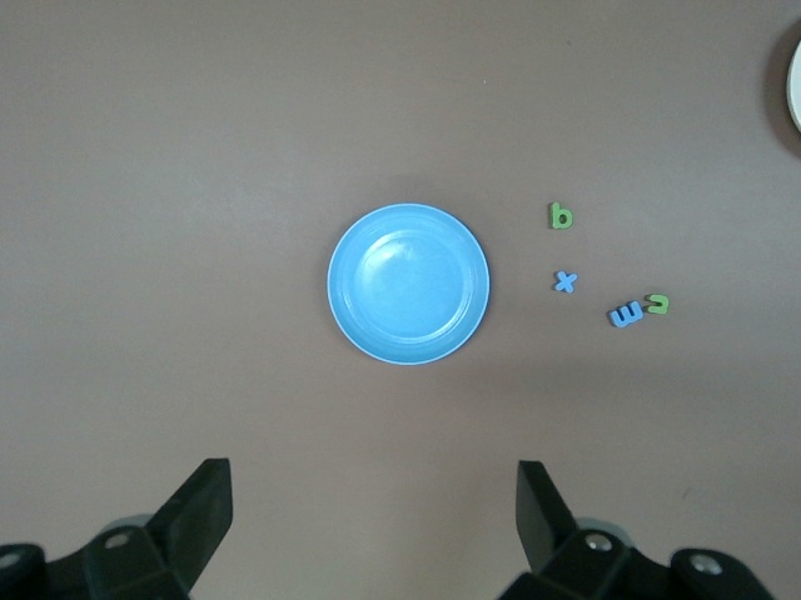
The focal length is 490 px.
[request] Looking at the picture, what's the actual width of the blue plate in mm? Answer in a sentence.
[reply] My estimate is 198 mm.
